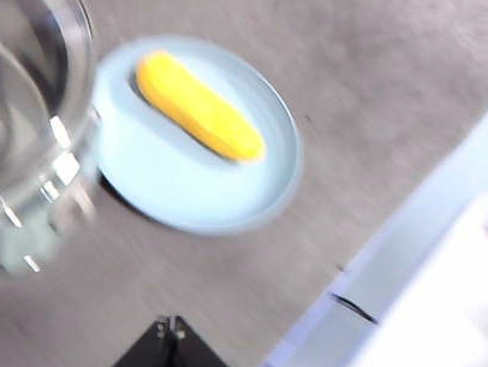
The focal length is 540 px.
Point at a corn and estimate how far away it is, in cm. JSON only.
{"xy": [167, 84], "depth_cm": 49.1}
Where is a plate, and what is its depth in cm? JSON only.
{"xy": [173, 178], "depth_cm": 47.9}
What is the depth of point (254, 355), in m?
0.430
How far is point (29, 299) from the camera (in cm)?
41.1
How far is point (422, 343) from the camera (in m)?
0.489
